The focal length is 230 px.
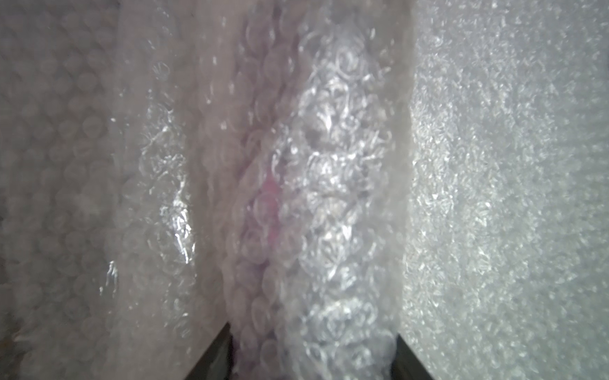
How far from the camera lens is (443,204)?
0.454ft

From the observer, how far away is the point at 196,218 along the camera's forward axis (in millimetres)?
116

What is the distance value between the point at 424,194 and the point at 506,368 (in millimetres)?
118

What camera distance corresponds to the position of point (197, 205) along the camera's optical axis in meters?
0.12

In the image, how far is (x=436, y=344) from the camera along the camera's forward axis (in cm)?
13.6

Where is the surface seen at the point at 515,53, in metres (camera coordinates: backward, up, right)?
(-0.153, 0.083, 0.138)

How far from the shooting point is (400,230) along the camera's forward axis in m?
0.13

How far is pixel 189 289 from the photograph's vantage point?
11.6 cm

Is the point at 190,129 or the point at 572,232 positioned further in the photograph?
the point at 572,232

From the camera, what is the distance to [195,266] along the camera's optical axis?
11.6 cm

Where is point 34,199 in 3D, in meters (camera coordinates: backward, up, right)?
(-0.105, -0.004, -0.121)

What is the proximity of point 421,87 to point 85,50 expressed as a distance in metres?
0.17

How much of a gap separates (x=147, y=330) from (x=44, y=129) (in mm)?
98

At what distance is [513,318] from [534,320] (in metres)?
0.02

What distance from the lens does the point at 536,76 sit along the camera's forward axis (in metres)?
0.16

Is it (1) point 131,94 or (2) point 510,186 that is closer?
(1) point 131,94

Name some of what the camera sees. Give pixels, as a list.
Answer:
- tube (315, 163)
- purple wine bottle (264, 206)

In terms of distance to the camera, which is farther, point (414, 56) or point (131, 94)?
point (414, 56)
